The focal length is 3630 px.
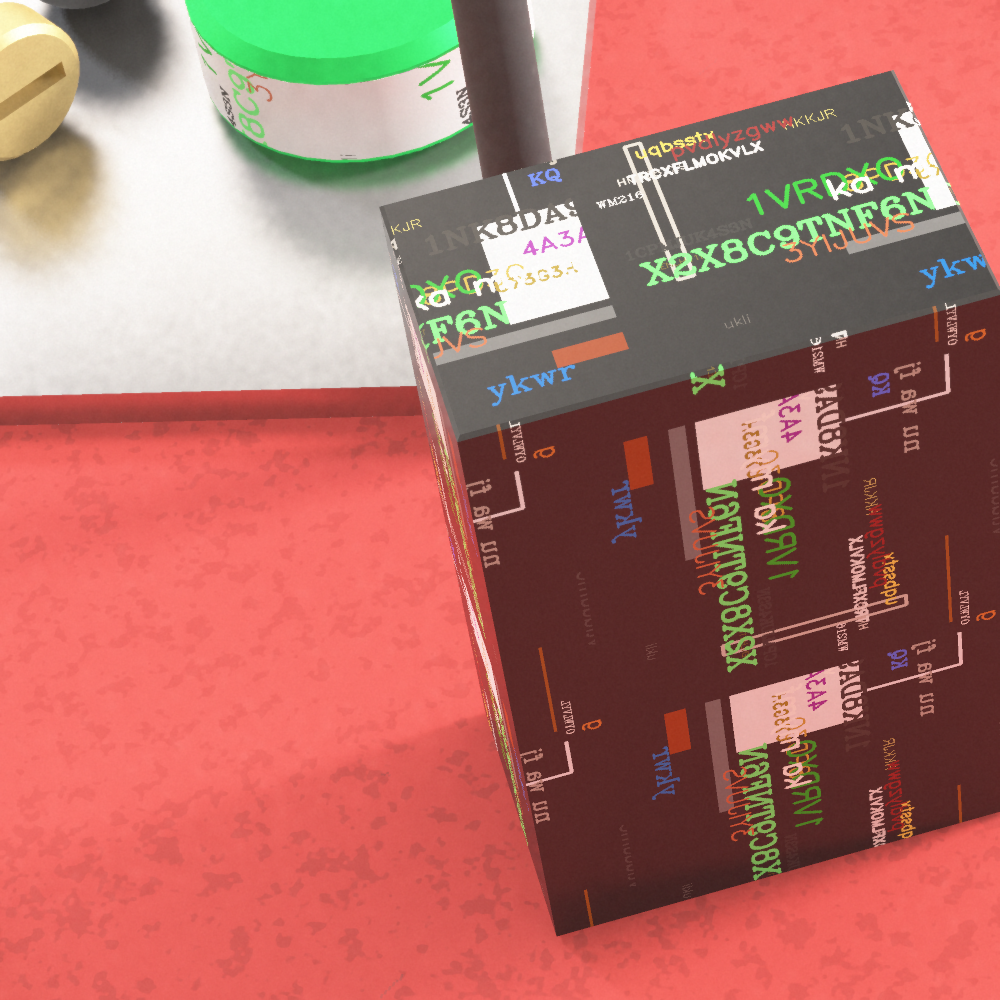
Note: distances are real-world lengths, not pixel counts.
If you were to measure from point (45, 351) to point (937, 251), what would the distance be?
0.945 feet

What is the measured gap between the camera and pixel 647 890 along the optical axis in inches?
29.49

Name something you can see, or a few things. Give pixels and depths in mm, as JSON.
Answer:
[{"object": "box", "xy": [719, 491], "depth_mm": 663}]

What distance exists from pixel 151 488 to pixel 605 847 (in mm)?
171

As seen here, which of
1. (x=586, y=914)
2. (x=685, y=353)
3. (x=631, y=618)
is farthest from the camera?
(x=586, y=914)

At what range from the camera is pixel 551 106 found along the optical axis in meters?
0.90

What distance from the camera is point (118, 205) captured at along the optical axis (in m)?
0.90

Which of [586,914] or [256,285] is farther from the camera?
[256,285]

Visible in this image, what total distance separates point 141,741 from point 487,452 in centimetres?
18.9

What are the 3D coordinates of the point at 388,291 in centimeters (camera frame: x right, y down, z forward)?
(-2.7, -5.0, 86.8)

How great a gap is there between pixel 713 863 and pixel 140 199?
0.25 m

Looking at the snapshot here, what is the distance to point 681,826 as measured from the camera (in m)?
0.74

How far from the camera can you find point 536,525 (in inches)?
25.90

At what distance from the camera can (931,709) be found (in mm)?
728

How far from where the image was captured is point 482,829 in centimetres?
77.4

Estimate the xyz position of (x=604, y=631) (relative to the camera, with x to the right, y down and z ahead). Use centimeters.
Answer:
(2.0, 2.5, 68.5)

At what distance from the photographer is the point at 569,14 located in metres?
0.93

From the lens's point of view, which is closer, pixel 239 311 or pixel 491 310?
pixel 491 310
